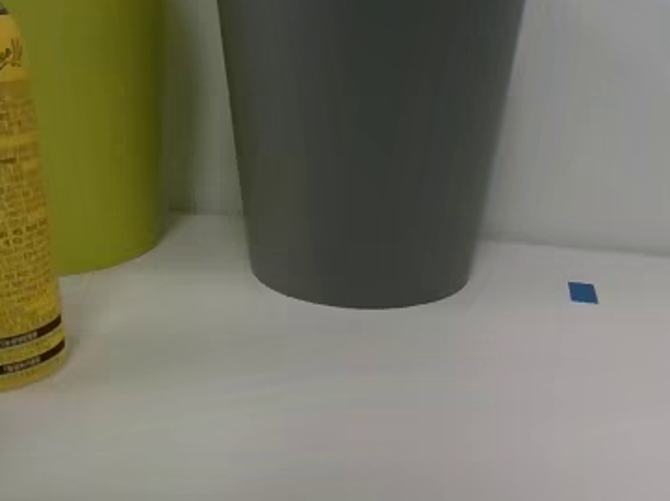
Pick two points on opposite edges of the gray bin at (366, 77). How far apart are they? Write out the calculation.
Real span ≈ 16.9 cm
Edge pixels: (228, 79), (500, 118)
Apparent span = √((500 − 228)² + (118 − 79)²) = 275 px
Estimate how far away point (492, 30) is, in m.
0.418
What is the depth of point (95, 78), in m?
0.437
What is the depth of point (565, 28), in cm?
55.7
